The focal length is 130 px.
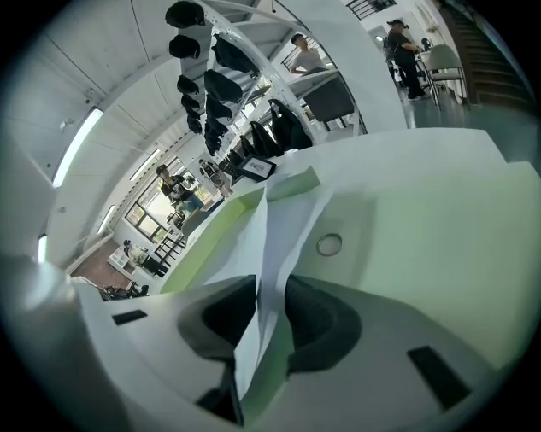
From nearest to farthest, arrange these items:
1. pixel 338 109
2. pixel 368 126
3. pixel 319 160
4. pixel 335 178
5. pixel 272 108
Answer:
pixel 335 178 < pixel 319 160 < pixel 272 108 < pixel 368 126 < pixel 338 109

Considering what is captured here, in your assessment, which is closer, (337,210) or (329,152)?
(337,210)

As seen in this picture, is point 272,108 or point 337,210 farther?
point 272,108

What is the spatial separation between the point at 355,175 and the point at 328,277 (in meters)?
0.159

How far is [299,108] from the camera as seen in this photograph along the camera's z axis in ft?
1.299

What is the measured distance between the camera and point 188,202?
1.613 meters

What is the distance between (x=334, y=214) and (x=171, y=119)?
13.503 ft

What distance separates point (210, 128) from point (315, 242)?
1413mm

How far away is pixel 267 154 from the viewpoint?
2.237ft

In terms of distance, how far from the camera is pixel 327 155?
281mm

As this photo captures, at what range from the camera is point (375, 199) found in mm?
125

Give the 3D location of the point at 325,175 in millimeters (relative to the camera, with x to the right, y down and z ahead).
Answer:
(103, -76, 225)

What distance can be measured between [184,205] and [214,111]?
4.350ft

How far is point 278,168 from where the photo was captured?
1.470 ft

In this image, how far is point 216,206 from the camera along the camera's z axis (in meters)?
1.415

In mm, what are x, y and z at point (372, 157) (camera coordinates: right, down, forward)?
(175, -100, 175)

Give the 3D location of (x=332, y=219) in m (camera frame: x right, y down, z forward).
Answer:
(0.075, 0.005, 0.146)

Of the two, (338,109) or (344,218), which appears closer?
(344,218)

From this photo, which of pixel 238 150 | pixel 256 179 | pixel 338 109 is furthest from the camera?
pixel 238 150

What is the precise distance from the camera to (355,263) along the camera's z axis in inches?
3.85

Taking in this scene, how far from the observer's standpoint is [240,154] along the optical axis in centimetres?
124.8

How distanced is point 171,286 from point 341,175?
36.7cm

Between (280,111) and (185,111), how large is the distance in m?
3.701
